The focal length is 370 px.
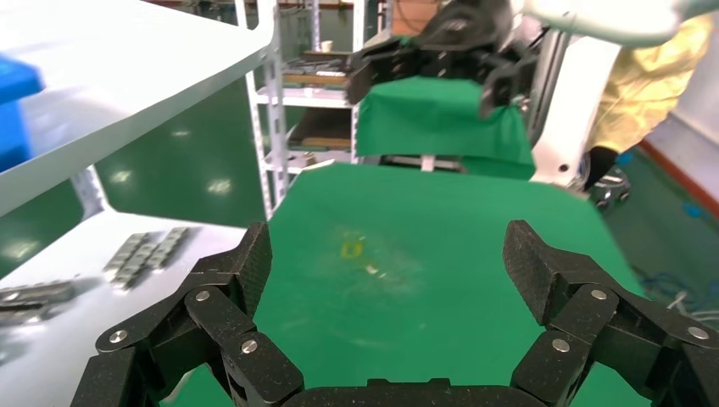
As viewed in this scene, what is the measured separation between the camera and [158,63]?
42.5 centimetres

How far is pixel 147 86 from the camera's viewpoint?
37.8 centimetres

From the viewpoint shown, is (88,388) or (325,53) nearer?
(88,388)

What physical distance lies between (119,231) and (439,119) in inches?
38.82

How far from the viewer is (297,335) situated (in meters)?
0.441

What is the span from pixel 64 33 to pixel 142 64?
0.463 feet

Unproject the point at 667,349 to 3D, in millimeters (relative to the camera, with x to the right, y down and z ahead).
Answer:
(77, 36, 92)

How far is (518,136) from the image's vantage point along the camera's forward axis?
1.212m

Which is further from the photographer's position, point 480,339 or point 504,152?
point 504,152

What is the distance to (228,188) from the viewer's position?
2.140 m

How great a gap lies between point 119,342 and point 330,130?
5.559 ft

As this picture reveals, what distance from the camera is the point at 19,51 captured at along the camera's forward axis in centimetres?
40.9

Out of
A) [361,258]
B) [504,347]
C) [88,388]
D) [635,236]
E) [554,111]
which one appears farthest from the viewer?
[635,236]

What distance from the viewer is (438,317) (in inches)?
18.62

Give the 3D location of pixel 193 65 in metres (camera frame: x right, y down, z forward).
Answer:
(-0.196, -0.168, 0.431)

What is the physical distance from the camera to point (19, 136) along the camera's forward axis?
23.1cm

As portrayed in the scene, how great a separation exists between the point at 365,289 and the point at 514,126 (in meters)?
0.930

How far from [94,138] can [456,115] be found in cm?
112.7

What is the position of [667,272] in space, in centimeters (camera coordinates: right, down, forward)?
(150.3, 31.5, 178.7)

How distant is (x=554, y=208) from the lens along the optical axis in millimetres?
687

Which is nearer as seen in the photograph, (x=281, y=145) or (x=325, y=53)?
(x=281, y=145)

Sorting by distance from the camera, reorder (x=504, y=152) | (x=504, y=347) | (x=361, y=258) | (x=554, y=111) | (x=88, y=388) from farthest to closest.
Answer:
(x=554, y=111), (x=504, y=152), (x=361, y=258), (x=504, y=347), (x=88, y=388)

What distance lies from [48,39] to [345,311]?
493 millimetres
